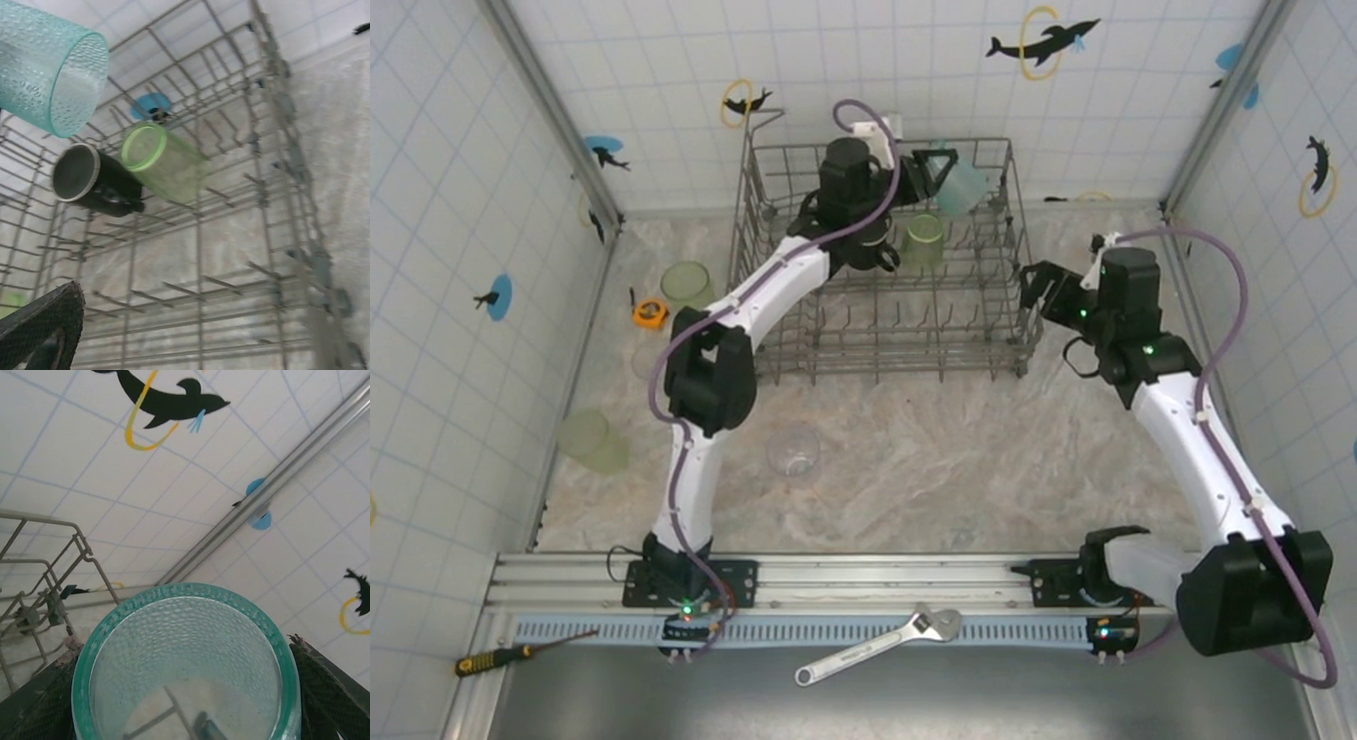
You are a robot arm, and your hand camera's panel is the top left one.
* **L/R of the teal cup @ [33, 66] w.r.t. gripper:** Left.
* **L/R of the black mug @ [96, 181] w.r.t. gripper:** Left.
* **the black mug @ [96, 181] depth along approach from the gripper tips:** 268 mm.
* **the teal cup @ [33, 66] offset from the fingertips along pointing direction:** 117 mm.
